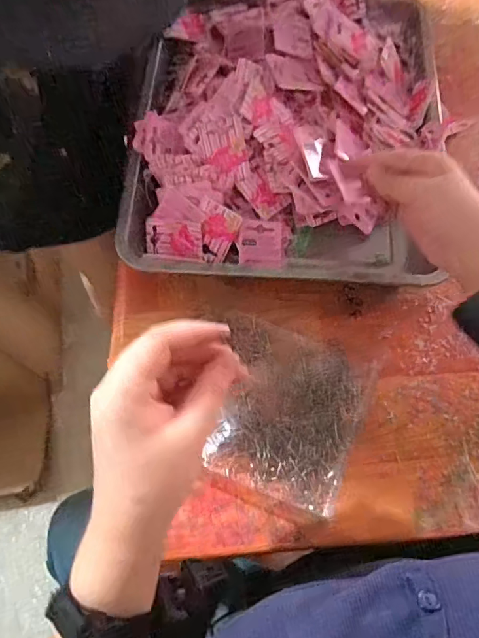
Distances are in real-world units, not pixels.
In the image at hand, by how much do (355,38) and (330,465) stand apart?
50.2 centimetres

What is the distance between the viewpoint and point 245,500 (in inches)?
16.02

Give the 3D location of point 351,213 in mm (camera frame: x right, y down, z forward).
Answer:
(127, -114, 521)

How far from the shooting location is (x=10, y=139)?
0.53 metres

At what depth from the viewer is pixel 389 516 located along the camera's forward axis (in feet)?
1.29

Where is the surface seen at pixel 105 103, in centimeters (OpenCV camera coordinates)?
(-14.7, -23.9, 58.3)

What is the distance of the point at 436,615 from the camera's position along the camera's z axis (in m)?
0.20

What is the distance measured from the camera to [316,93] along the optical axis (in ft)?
1.82

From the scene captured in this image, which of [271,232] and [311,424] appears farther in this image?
[271,232]

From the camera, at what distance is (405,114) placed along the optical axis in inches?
22.35

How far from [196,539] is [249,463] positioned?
0.08 meters

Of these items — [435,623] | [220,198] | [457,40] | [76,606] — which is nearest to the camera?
[435,623]

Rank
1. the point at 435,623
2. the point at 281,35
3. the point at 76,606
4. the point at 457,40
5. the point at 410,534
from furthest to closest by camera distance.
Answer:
the point at 457,40 > the point at 281,35 > the point at 410,534 > the point at 76,606 > the point at 435,623

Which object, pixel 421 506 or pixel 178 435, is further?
pixel 421 506

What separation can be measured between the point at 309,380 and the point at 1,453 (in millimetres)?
952

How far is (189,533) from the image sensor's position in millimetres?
395

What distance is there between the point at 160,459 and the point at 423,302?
353mm

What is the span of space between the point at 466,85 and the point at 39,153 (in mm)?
544

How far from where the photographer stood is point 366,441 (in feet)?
1.40

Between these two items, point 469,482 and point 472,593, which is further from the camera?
point 469,482

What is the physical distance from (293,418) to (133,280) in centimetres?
22.8

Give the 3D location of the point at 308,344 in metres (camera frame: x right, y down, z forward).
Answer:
(0.073, 0.029, 0.473)

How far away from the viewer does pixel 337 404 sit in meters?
0.44
